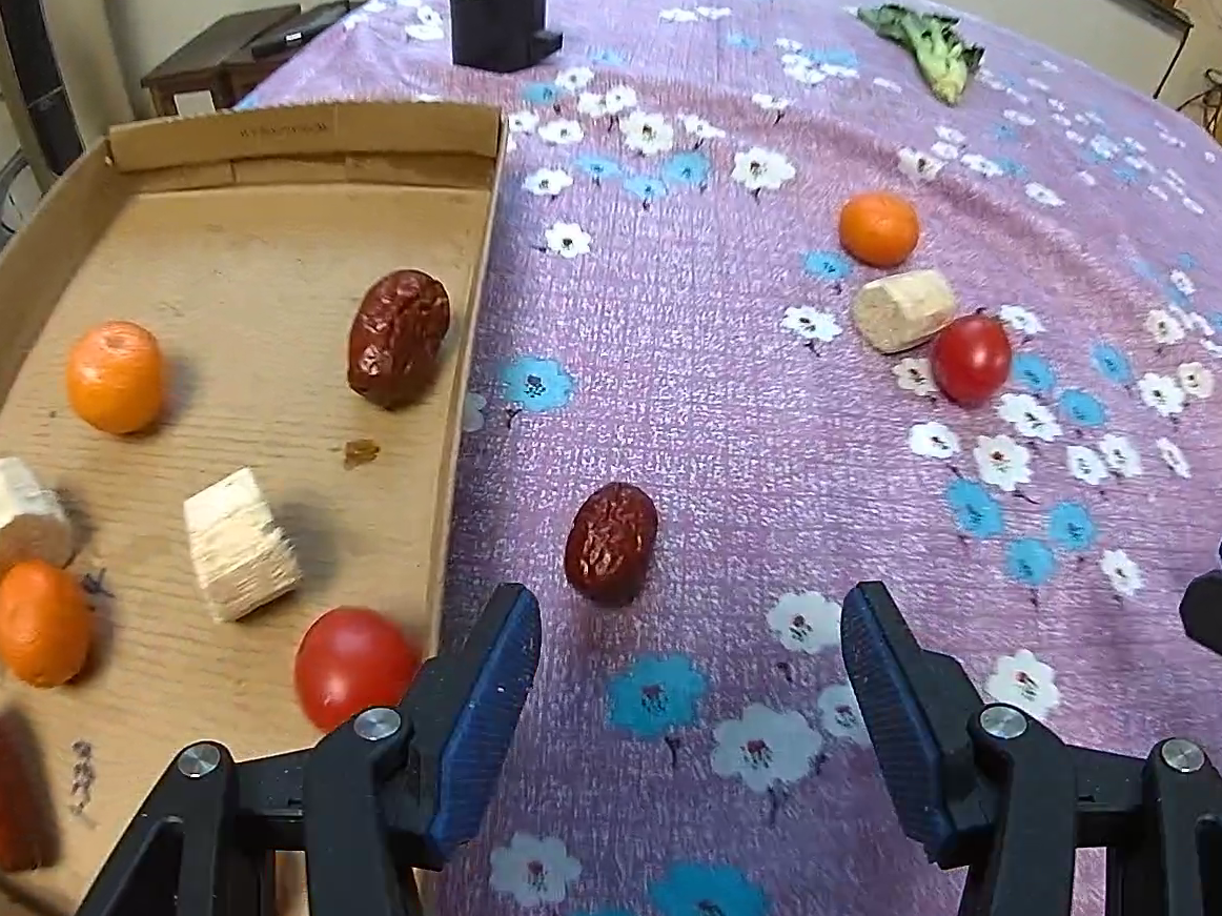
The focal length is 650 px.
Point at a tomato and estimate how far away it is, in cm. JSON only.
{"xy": [972, 360], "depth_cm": 20.6}
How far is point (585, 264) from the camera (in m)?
0.23
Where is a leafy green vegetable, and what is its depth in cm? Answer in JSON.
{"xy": [925, 44], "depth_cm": 42.0}
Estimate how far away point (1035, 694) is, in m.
0.16
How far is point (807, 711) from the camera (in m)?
0.15
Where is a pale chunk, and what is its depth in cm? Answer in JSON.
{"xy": [903, 311], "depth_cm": 21.2}
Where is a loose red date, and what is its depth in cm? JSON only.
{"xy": [610, 545], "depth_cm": 15.4}
